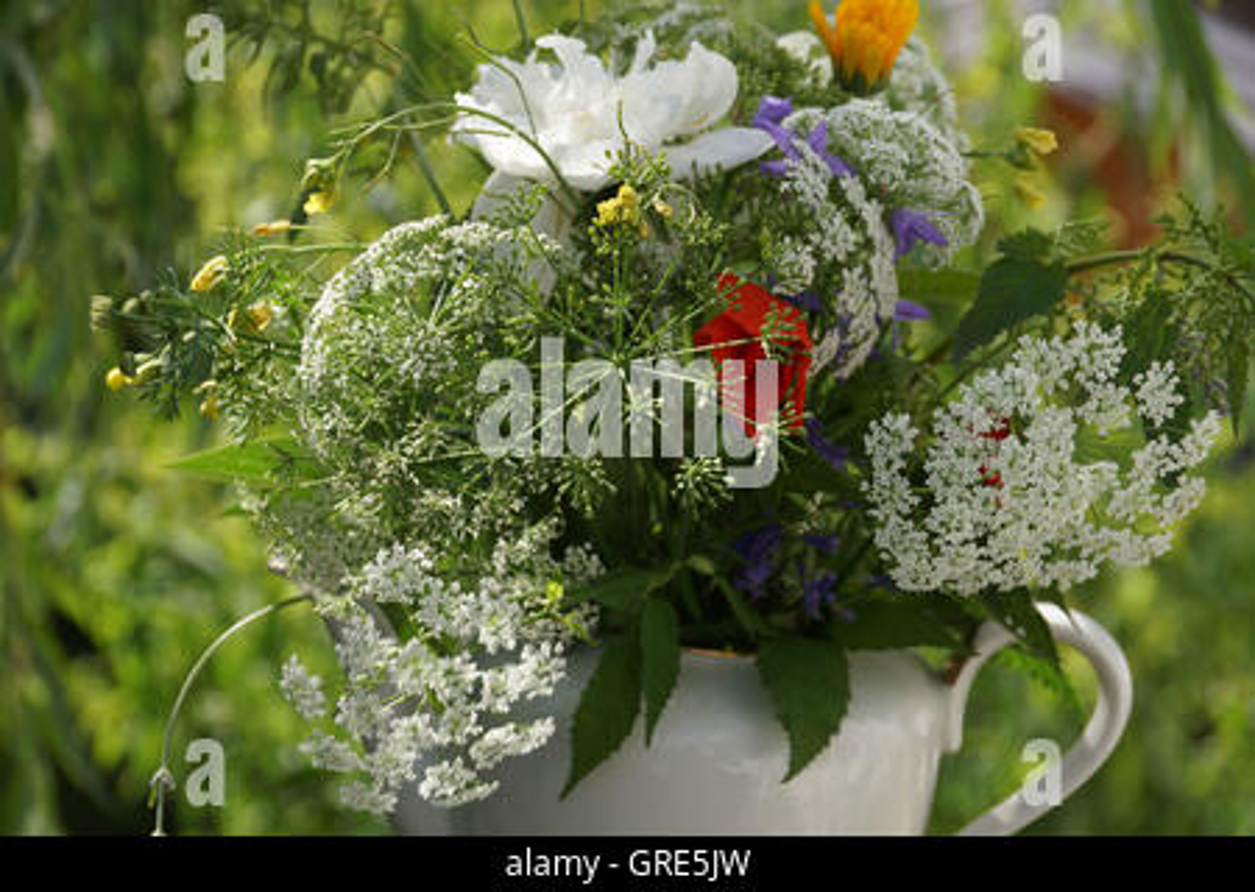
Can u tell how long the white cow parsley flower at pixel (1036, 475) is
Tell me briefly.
I'd put the white cow parsley flower at pixel (1036, 475) at 0.087 metres.
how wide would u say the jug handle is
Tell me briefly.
0.050 metres or so.
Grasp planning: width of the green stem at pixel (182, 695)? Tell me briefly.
roughly 0.002 metres
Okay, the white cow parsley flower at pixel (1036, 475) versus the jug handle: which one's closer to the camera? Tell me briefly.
I'd say the white cow parsley flower.
